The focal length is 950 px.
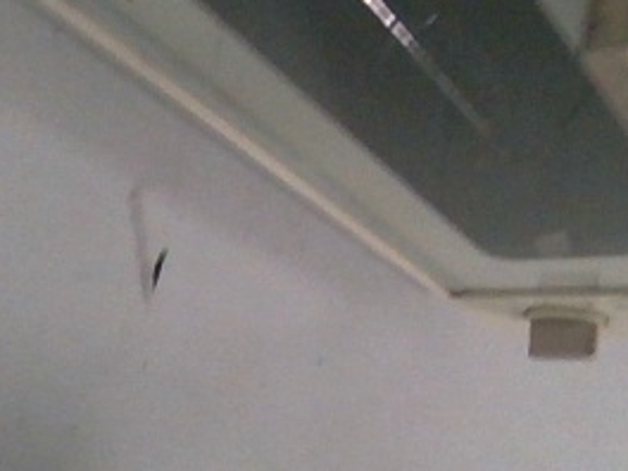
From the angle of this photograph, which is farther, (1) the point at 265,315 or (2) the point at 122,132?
(1) the point at 265,315

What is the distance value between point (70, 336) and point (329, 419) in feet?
0.468

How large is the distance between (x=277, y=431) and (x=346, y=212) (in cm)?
8.8

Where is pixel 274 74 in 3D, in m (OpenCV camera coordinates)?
(-0.012, -0.047, 0.280)

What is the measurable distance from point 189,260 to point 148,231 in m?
0.021

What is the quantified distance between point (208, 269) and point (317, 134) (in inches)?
2.60

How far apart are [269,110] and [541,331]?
0.188m

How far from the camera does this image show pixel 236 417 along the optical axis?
347mm

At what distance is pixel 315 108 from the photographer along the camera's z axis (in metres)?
0.294

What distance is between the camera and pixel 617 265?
0.362 m

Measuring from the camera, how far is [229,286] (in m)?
0.348

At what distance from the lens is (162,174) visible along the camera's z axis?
1.063 feet

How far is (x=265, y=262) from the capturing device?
367 mm

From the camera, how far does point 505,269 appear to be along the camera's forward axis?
0.390 m

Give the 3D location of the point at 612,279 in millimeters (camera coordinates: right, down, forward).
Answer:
(116, 17, 375)

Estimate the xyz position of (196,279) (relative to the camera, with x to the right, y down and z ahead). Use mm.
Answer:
(-42, 16, 334)

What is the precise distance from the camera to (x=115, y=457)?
0.974 feet

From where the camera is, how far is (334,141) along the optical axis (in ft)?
1.025

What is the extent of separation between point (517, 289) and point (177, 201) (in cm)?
15.8
